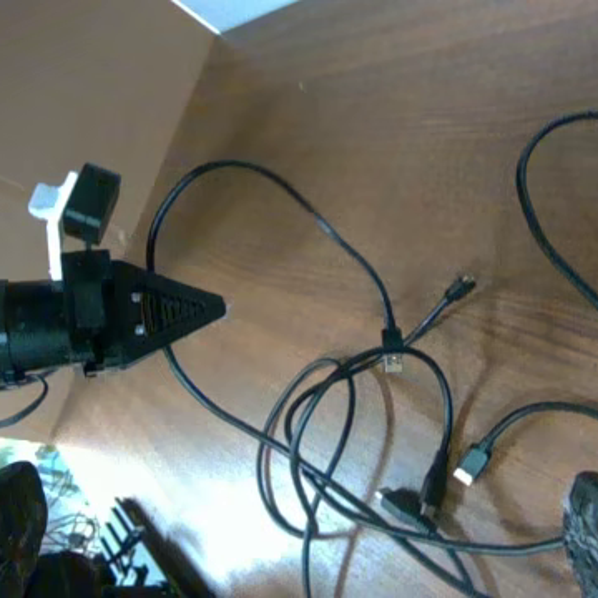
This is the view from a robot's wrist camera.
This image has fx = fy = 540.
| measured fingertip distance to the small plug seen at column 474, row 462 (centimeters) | 30 |
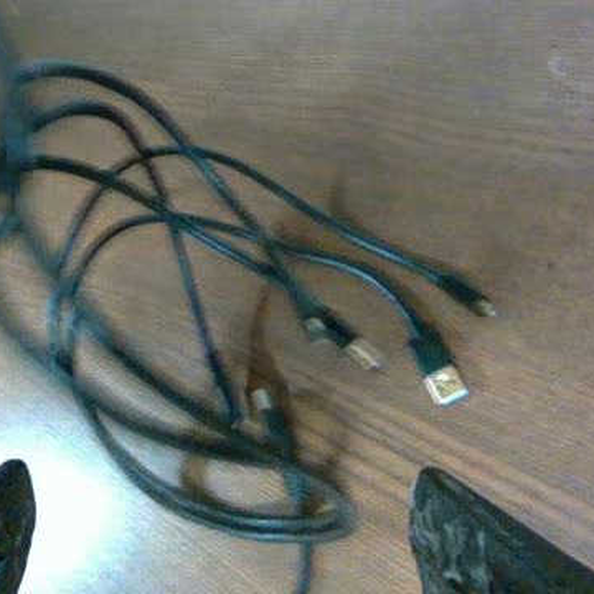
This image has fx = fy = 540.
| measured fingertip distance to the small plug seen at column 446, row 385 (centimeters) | 17 |
